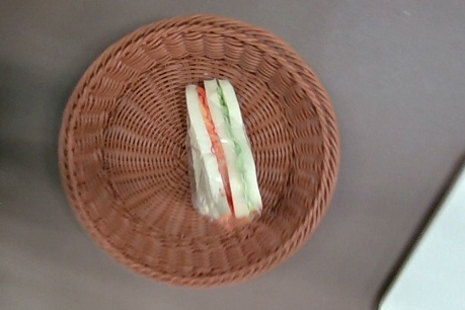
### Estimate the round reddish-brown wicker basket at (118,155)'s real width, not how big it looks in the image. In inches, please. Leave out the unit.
11.4

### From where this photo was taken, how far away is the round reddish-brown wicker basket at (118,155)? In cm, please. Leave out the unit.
45.8

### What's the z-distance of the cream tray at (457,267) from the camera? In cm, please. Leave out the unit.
49.4

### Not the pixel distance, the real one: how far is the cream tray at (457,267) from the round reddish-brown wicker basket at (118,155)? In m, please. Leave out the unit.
0.447

